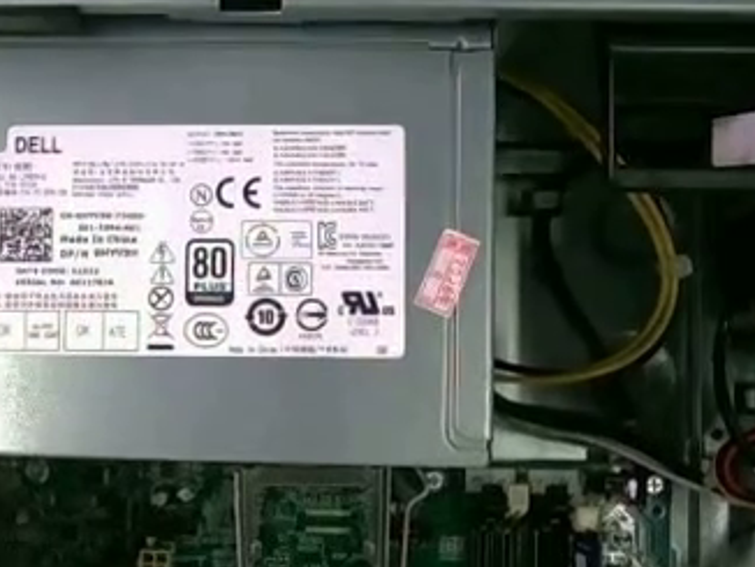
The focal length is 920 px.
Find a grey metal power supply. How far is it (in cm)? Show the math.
Pixel: (154, 239)
Edge pixels: (130, 456), (135, 28)
Apparent size = sqrt((135 - 130)**2 + (456 - 28)**2) = 428 px
Physical size ~ 7.9 cm
Depth = focal length * physical size / apparent size = 920 * 7.9 / 428 = 17.0 cm
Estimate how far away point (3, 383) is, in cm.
16.8
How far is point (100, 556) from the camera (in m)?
0.31
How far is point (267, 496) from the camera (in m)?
0.31
